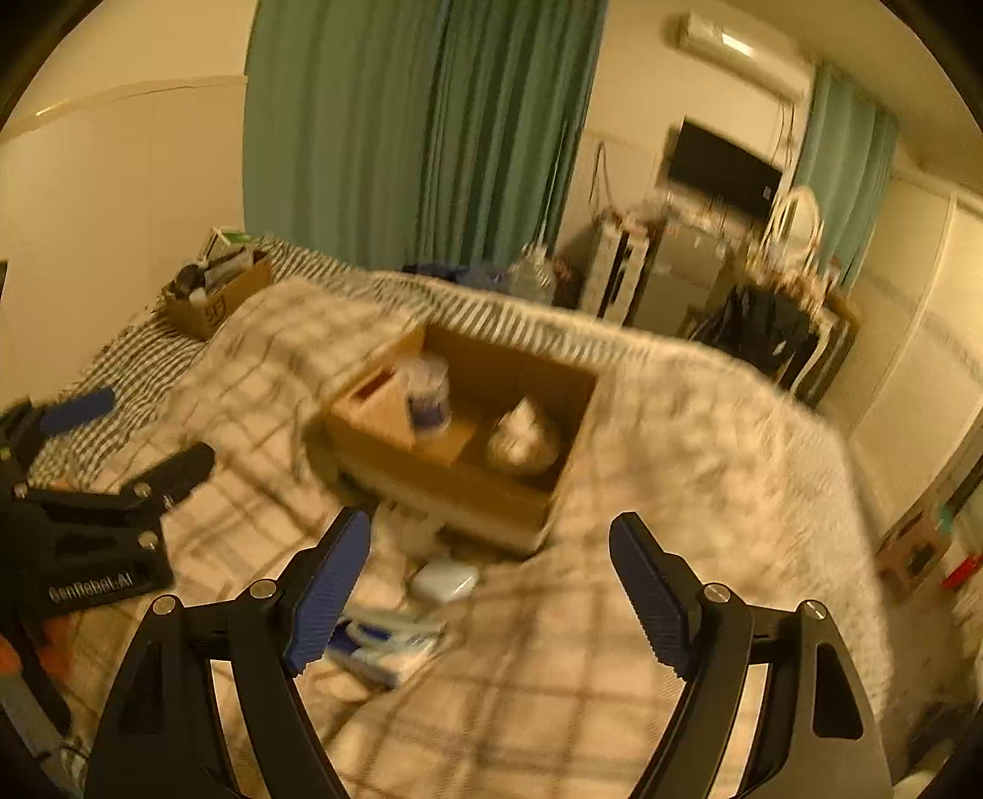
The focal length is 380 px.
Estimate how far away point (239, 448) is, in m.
0.30
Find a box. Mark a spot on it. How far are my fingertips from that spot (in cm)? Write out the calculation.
Where the fingertips would meet: pixel (494, 516), depth ≈ 12.9 cm
Box: pixel (442, 476), depth ≈ 29.4 cm
Forward = object depth - fingertip depth = 29.4 - 12.9 = 16.5 cm
Right of the fingertips ≈ -4.0 cm
Down from the fingertips ≈ 1.4 cm
Total distance = sqrt(forward^2 + right^2 + down^2) = sqrt(16.5^2 + (-4.0)^2 + 1.4^2) = 17.0 cm
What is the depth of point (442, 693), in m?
0.19
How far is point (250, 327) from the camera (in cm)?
43.0
